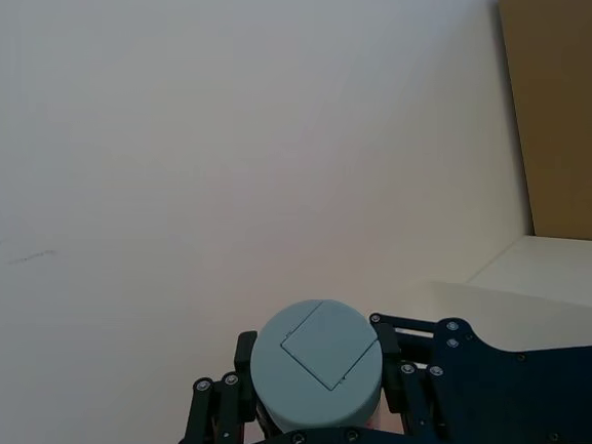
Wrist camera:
**Question:** Estimate the distance that separates the point at (535,349) and the point at (10,94). I need it in centimeters.
**Answer:** 65.0 cm

**Question:** Depth of the point at (11,132) from the viewer? I need it in centimeters.
**Answer:** 37.3 cm

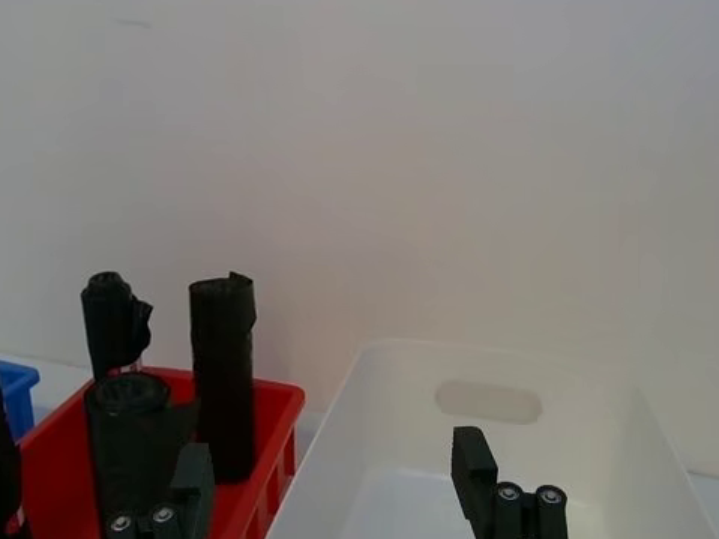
**Question:** Estimate the distance that separates the point at (376,386) and the point at (521,261). I need it in centimeters.
**Answer:** 15.3 cm

**Question:** Depth of the point at (203,221) from the viewer? I need it in centimeters.
**Answer:** 53.9 cm

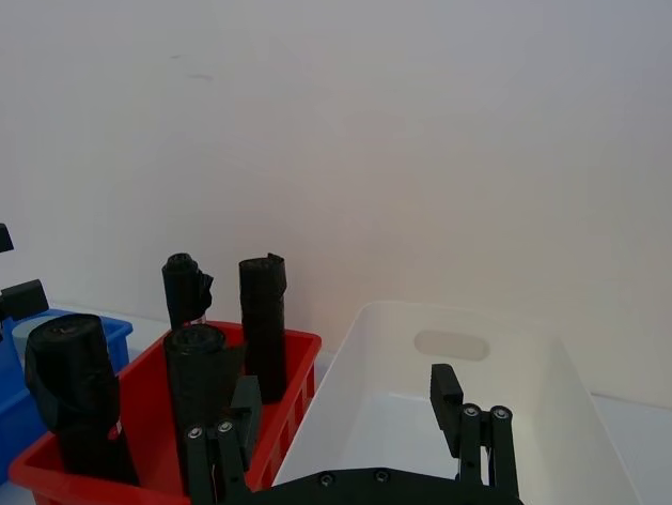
**Question:** Estimate the distance that separates the point at (524,106) and the point at (158,24). I need it in centimeters.
**Answer:** 43.1 cm

**Question:** Depth of the point at (300,109) from the viewer? I need it in centimeters.
**Answer:** 48.6 cm

